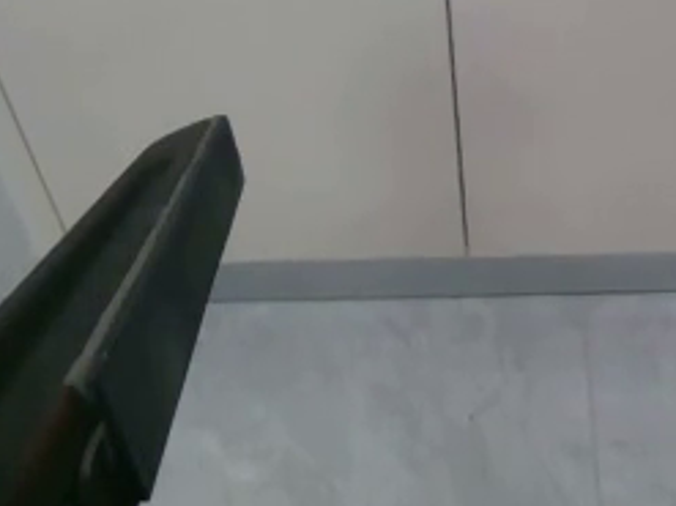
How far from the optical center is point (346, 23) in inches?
30.12

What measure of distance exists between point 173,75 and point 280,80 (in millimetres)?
93

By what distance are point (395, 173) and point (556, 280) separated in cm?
26.4

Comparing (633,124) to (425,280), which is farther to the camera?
(425,280)

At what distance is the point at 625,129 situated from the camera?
80.5 cm

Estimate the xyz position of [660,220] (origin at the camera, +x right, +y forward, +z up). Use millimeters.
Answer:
(331, 876, 32)

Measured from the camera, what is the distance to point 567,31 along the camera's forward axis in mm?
740

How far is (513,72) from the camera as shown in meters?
0.78

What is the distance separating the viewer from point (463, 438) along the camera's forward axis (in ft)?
2.97

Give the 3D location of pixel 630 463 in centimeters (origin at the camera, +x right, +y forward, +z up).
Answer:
(28.6, 85.1, -20.8)

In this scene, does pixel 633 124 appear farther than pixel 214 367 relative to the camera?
No

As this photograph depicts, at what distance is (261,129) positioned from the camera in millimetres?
855

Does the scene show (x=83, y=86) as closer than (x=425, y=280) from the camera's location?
Yes

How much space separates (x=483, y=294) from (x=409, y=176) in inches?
9.16

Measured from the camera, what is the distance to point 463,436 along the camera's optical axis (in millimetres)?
907

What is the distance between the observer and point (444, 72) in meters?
0.79

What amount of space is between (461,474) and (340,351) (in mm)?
210

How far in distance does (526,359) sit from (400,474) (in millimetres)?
191

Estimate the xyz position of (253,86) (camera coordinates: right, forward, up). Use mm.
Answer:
(-73, 822, 151)

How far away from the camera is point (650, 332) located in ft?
3.18

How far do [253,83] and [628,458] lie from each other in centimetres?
50.7
